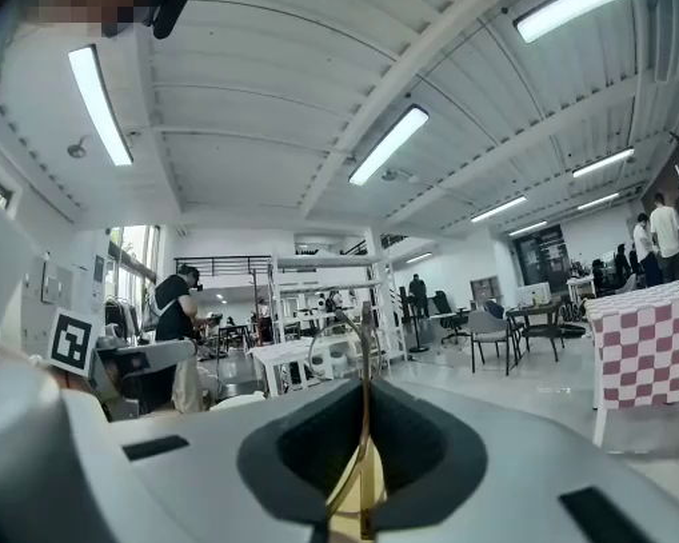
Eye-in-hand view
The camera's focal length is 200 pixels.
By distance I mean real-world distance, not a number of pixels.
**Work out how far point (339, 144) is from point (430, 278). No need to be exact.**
~3.6 m.

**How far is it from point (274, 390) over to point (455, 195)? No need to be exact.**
~3.9 m.

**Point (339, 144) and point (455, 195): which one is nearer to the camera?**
Point (339, 144).

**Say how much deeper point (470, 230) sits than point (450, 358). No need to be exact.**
~1.4 m.

